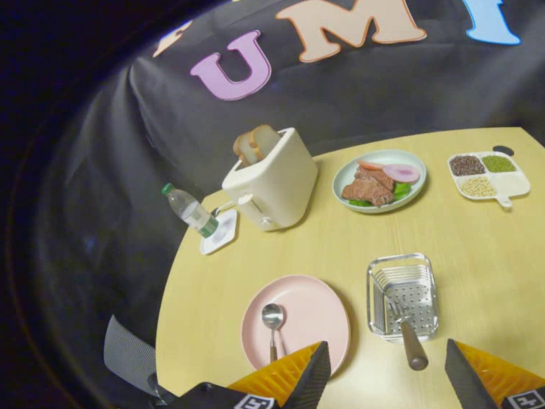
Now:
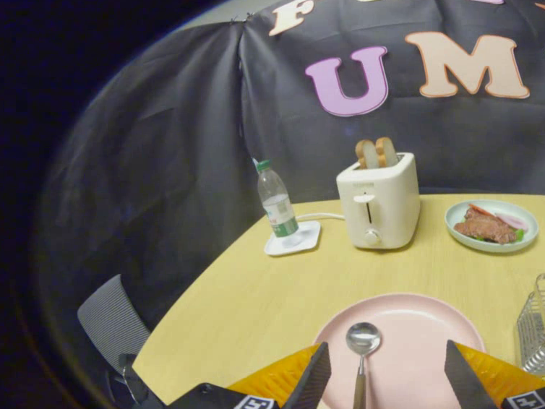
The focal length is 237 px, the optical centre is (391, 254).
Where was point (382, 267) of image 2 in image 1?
[284, 245]
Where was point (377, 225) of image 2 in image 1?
[268, 213]
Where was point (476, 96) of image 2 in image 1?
[364, 48]
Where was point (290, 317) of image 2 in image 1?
[229, 306]
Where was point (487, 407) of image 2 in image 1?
on the gripper
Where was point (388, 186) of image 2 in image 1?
[262, 181]
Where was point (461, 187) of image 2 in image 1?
[368, 133]
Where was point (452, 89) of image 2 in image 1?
[334, 48]
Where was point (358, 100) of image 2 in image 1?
[245, 81]
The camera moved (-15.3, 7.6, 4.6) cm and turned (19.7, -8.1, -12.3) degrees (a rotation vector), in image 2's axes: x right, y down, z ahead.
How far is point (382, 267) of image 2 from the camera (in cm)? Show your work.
Same point in image 1: (284, 245)
Lens distortion: too large to triangulate
Depth by eye ~ 43.7 cm
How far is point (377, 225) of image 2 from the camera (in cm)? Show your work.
Same point in image 1: (268, 213)
Lens distortion: too large to triangulate
Depth by eye ~ 43.4 cm
